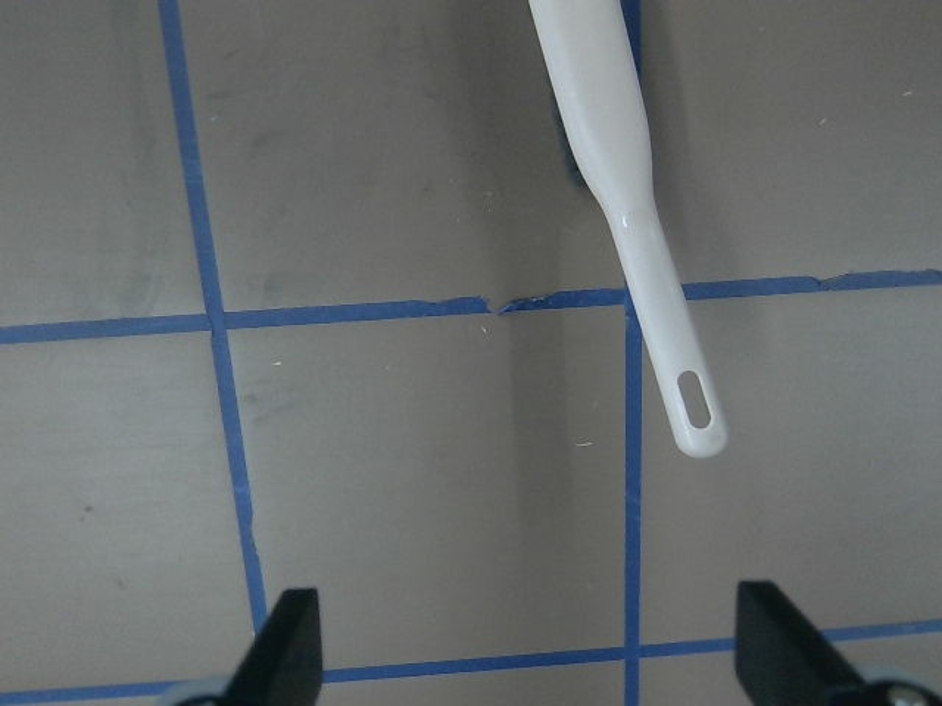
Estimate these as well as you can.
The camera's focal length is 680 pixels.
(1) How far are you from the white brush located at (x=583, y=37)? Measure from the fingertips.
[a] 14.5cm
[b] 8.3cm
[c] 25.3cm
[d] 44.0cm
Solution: c
